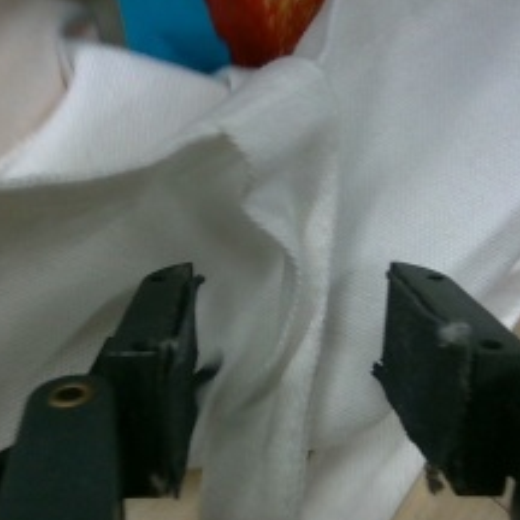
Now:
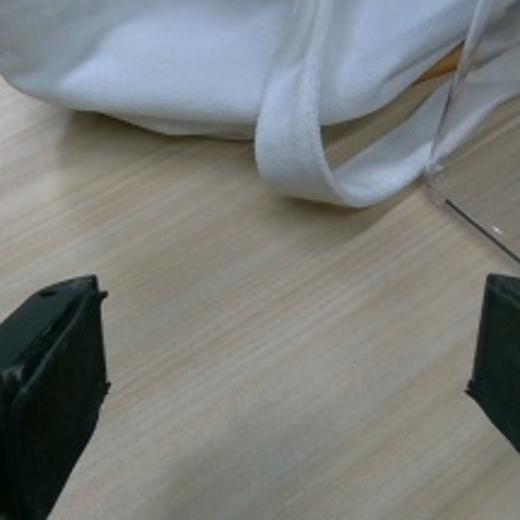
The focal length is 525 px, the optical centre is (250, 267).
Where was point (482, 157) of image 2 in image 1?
hidden
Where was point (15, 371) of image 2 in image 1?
on the gripper
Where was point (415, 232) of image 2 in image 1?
out of view
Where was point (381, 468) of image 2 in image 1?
out of view
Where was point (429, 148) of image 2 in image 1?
hidden
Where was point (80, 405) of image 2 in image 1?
on the gripper
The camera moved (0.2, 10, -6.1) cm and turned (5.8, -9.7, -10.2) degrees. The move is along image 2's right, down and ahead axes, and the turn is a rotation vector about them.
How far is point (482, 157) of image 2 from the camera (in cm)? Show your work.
Match in image 1: hidden, so can't triangulate
Depth ≈ 18.9 cm
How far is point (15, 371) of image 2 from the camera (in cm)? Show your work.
Match in image 1: it moves with the camera, so can't triangulate
Depth ≈ 6.6 cm
